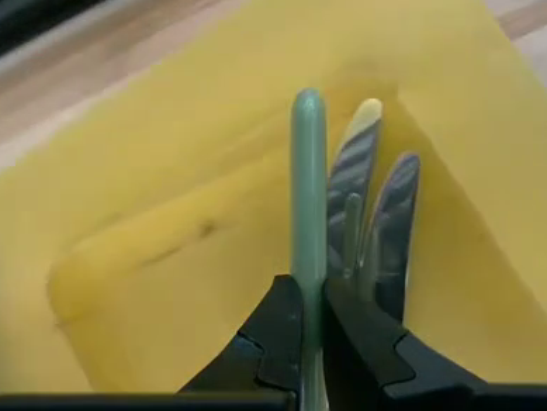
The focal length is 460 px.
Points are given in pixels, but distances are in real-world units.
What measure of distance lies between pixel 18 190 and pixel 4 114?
69mm

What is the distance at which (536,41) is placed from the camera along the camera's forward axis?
17.1 cm

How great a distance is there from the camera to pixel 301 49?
18.0 cm

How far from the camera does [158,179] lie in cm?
17.9

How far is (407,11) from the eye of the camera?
0.18m

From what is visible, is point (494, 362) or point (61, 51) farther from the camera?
point (61, 51)

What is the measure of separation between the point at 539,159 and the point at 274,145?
9.8cm

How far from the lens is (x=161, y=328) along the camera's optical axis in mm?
179

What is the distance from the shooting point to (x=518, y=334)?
0.532 ft

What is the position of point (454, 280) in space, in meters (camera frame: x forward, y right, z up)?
(0.167, 0.066, -0.028)

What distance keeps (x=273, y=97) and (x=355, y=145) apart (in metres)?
0.04

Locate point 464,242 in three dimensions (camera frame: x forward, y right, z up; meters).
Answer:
(0.168, 0.070, -0.014)

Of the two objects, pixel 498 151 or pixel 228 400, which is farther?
pixel 498 151

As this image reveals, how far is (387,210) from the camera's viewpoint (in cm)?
16.2

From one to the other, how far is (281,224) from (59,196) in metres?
0.08

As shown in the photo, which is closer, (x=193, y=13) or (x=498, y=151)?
(x=498, y=151)

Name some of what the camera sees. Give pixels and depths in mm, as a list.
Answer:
- green-handled utensil (307, 187): 105 mm

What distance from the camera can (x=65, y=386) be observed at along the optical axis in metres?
0.17
